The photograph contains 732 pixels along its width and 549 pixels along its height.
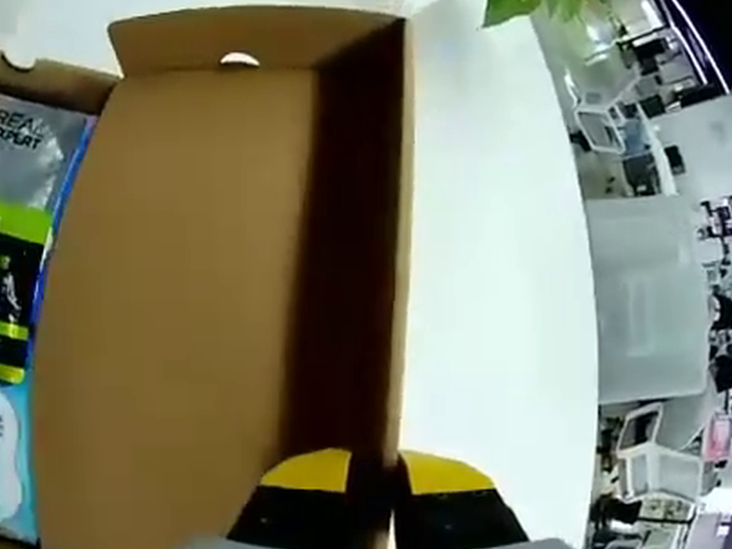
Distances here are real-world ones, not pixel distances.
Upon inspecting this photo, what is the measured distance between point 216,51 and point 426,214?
29.3cm

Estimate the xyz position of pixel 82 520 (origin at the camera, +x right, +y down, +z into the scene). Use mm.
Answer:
(-127, 110, 108)

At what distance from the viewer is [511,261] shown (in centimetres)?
50.0

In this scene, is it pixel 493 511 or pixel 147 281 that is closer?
pixel 493 511

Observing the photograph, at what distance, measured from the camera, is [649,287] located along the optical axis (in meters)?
0.679

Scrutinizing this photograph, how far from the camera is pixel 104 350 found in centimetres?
12.9

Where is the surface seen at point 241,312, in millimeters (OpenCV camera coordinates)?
(-47, 14, 138)

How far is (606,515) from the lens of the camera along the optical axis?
224.7 cm

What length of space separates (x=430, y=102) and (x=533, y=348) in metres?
0.368

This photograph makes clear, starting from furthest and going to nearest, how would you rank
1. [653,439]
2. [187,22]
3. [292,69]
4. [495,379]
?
[653,439]
[495,379]
[292,69]
[187,22]

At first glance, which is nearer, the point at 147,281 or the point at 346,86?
the point at 147,281

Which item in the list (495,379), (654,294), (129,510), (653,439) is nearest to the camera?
(129,510)

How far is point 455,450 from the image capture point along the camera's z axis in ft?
1.259

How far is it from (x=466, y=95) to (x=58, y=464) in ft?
1.998

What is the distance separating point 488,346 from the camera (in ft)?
1.443

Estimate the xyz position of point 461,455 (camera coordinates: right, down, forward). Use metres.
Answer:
(0.108, 0.204, 0.387)

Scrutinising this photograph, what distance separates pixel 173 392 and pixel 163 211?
0.076 m

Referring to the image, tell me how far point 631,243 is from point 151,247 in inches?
35.96

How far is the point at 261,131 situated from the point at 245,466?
141 millimetres

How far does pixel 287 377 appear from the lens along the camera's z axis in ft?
0.438

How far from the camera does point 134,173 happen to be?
15.1 centimetres

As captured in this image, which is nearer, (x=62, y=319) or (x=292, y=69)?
(x=62, y=319)

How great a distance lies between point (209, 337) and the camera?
0.134 metres
